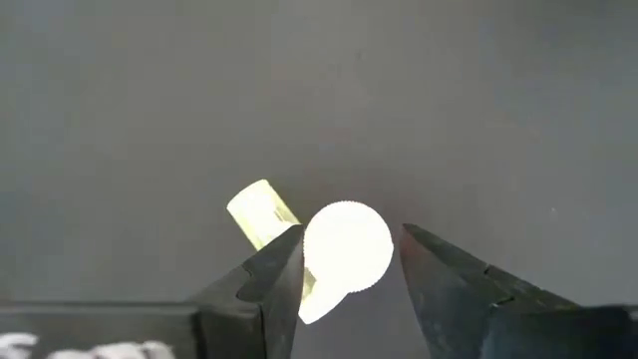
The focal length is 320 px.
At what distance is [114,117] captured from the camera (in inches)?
6.84

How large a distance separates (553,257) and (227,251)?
0.522 ft

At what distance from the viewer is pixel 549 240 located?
0.153 m

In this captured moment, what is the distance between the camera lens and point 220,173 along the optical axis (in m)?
0.168

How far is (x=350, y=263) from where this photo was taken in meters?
0.104

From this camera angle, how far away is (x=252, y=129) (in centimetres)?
16.7

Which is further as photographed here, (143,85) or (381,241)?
(143,85)

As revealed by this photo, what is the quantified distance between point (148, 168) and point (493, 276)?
16.7 centimetres

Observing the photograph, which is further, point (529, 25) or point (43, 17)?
point (43, 17)

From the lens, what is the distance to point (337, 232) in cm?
10.7

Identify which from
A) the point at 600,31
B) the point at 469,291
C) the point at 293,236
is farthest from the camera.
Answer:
the point at 600,31

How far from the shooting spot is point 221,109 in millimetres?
169

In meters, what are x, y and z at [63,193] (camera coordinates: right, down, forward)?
(-0.141, 0.007, 0.175)

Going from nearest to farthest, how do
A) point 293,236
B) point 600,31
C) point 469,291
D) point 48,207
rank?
point 469,291 < point 293,236 < point 600,31 < point 48,207

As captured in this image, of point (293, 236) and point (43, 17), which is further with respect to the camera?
point (43, 17)

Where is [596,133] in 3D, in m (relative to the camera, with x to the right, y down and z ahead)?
(0.132, -0.023, 0.153)

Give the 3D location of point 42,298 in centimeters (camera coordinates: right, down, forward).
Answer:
(-15.1, 6.3, 17.3)

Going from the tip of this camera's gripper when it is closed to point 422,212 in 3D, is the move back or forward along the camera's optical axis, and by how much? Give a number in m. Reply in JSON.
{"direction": "forward", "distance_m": 0.049}

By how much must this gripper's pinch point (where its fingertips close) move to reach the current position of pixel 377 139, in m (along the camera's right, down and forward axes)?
(0.018, -0.040, 0.053)

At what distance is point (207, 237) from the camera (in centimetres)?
16.7

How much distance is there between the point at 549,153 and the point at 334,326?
13.5 centimetres

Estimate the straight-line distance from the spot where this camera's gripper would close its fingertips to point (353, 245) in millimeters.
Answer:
4

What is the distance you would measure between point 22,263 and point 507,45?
0.280m

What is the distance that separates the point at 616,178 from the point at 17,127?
31.2 cm

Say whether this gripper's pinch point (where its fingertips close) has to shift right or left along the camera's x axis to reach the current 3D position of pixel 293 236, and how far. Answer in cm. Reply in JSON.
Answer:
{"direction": "left", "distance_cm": 1.8}

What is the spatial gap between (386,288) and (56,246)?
178 mm

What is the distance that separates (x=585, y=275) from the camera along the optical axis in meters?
0.150
